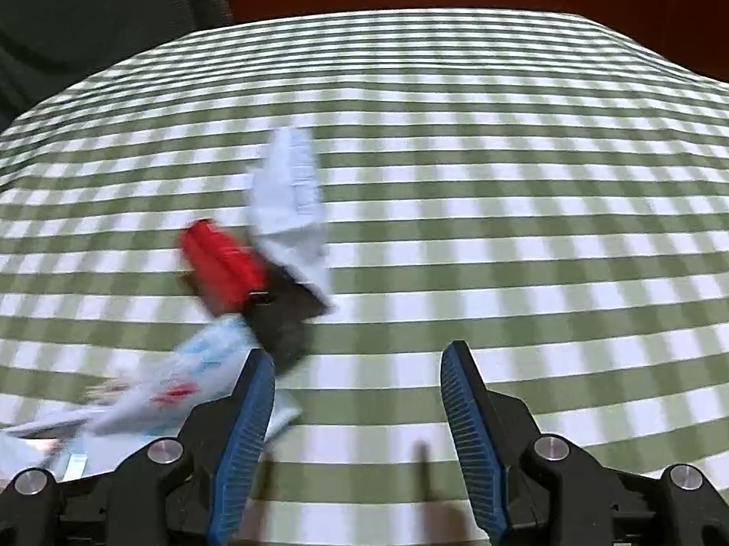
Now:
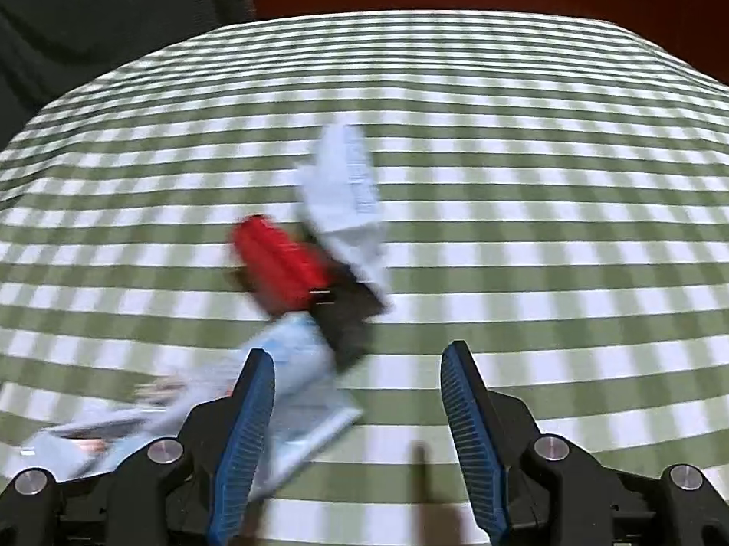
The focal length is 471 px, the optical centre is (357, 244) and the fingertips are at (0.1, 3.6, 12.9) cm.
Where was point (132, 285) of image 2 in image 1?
[90, 291]
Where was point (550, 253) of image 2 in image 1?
[499, 250]
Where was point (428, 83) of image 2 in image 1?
[386, 83]
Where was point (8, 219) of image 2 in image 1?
out of view
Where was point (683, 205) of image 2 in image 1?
[645, 196]
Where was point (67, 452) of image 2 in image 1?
[22, 451]
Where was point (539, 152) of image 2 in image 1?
[495, 148]
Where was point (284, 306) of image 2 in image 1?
[223, 308]
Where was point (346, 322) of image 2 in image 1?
[286, 322]
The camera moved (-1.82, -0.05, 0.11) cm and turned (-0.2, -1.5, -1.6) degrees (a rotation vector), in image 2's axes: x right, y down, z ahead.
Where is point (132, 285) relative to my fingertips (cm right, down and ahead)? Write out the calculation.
Same point in image 1: (90, 291)
Lens distortion: too large to triangulate
Depth ≈ 19.9 cm
Right of the camera ≈ -10.3 cm
Down from the camera ≈ 1.9 cm
From the fingertips = (right, down, depth) - fingertips = (-10.3, 1.9, 19.9) - (0.1, 3.6, 12.9) = (-10.4, -1.7, 7.0) cm
Is that point where the fingertips would close? no
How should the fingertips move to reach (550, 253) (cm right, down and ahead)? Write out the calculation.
Same point in image 1: (499, 250)
Lens distortion: too large to triangulate
Depth ≈ 19.7 cm
Right of the camera ≈ 8.6 cm
Down from the camera ≈ 0.4 cm
From the fingertips = (right, down, depth) - fingertips = (8.6, 0.4, 19.7) - (0.1, 3.6, 12.9) = (8.5, -3.2, 6.8) cm
Is that point where the fingertips would close? no
